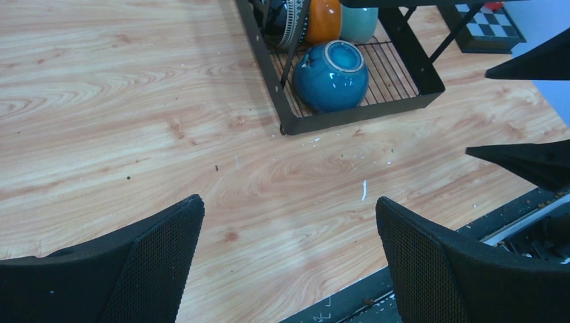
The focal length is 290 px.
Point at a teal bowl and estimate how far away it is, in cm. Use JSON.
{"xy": [359, 17], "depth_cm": 46.7}
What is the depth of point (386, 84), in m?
0.546
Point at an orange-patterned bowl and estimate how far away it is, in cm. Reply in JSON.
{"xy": [325, 13], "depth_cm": 44.2}
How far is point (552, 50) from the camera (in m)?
0.246
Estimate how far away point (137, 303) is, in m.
0.087
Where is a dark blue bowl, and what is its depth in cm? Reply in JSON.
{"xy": [331, 70], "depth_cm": 40.8}
